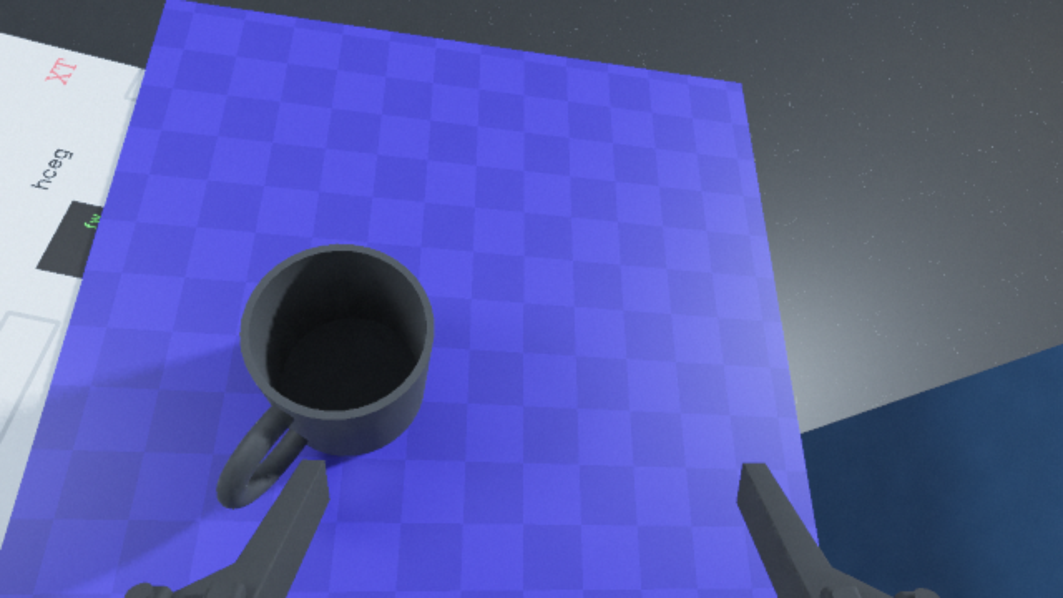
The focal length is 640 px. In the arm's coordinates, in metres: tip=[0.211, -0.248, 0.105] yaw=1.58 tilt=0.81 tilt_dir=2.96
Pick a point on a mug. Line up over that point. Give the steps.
Mug: pixel (329, 359)
Spot straight below the gripper: (470, 522)
Gap right in the image ≈ -0.070 m
Gap up in the image ≈ 0.071 m
Image right, in the arm's axes = (cos(yaw), sin(yaw)) = (cos(1.58), sin(1.58)) = (-0.009, 1.000)
Image up, in the arm's axes = (-sin(yaw), cos(yaw)) = (-1.000, -0.009)
Move = gap right × image right + gap up × image up = -0.070 × (-0.009, 1.000) + 0.071 × (-1.000, -0.009) = (-0.070, -0.071) m
Target = tip + move = (0.211, -0.248) + (-0.070, -0.071) = (0.141, -0.319) m
Length of the move = √((-0.070)² + (-0.071)²) = 0.100 m
Lined up before moving (within 0.02 m)? 0.100 ≥ 0.02, so no
